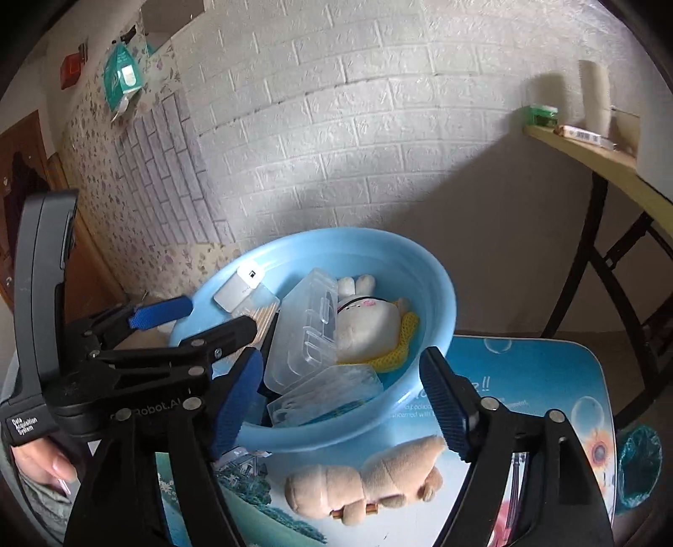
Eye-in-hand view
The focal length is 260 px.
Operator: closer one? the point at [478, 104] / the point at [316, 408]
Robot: The point at [316, 408].
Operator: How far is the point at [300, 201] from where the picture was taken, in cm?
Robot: Approx. 66.8 cm.
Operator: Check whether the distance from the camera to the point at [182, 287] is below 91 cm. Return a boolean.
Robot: False
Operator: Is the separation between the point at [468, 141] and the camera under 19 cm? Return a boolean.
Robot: False
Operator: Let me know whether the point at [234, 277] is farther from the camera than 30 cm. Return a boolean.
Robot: False
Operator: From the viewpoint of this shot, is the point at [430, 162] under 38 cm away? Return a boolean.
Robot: False
